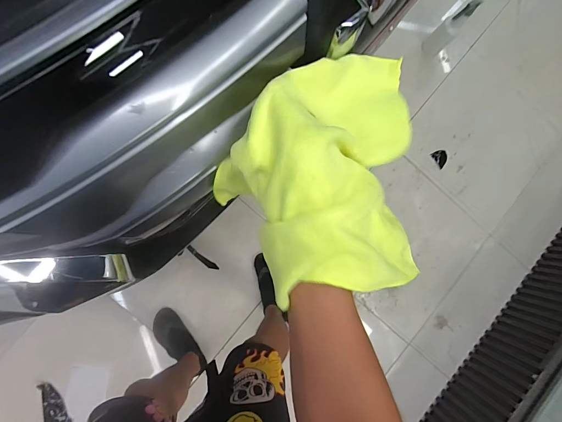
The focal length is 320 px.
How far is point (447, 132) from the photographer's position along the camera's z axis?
136.8cm

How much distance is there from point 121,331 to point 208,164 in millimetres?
1088

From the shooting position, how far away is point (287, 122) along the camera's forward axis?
28.7cm

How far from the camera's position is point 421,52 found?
133.2 centimetres

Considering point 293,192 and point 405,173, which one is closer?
point 293,192

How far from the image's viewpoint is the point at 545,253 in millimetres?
1379

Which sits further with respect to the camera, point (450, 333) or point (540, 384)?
point (450, 333)

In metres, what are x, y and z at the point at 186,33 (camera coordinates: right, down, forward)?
(-0.105, -0.198, 0.353)

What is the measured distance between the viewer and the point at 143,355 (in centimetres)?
117.2

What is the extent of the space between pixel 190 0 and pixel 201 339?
1180 millimetres

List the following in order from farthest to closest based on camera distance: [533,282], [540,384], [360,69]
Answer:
[533,282], [540,384], [360,69]

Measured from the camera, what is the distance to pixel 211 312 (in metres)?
1.239

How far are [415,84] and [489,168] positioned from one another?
49.1 centimetres

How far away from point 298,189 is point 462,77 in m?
1.370

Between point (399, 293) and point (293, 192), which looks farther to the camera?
point (399, 293)

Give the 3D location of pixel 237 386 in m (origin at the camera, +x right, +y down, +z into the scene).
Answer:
(-0.078, 0.316, 0.569)

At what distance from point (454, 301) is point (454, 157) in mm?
625

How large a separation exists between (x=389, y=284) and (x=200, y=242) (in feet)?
3.207

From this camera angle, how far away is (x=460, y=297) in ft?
4.497

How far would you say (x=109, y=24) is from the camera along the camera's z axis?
249 millimetres

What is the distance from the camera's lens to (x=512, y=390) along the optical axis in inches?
44.11

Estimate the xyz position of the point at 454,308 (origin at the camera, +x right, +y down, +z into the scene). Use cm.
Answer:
(75.0, 42.1, 136.2)

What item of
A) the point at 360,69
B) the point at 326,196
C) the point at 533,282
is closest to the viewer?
the point at 326,196
